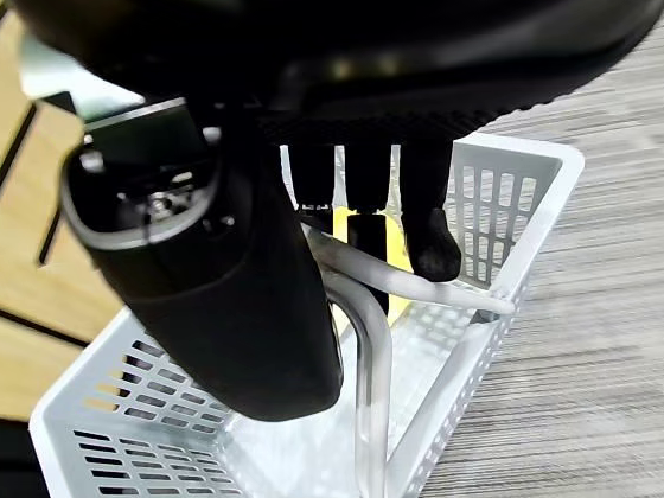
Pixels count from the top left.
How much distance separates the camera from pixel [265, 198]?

63 mm

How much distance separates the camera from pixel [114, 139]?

57 mm

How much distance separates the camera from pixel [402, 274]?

116 mm

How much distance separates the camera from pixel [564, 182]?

243 mm

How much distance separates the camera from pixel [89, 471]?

255 mm

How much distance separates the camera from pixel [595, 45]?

50 mm

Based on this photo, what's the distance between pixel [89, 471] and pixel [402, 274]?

283 mm

